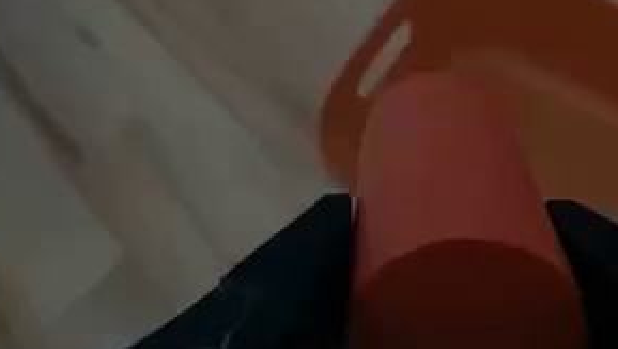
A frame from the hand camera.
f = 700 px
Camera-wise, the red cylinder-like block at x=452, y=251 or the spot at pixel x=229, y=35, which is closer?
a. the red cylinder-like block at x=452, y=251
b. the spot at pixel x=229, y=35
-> a.
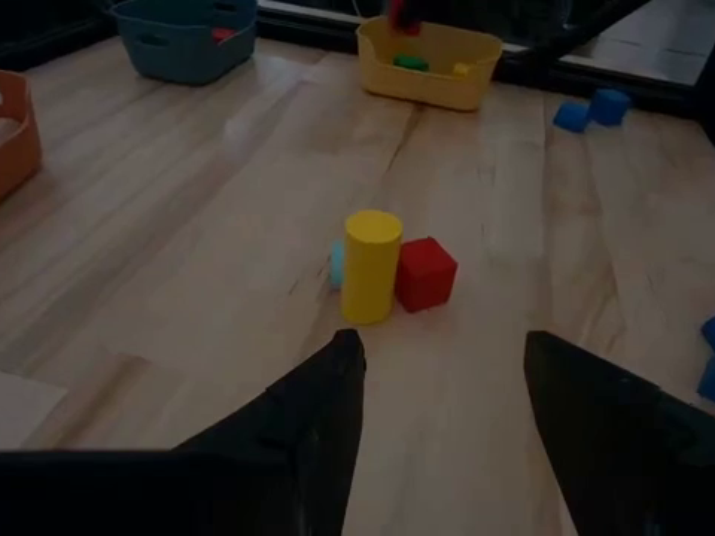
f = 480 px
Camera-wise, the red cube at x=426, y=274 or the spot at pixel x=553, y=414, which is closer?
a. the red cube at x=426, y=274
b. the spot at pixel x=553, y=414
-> b.
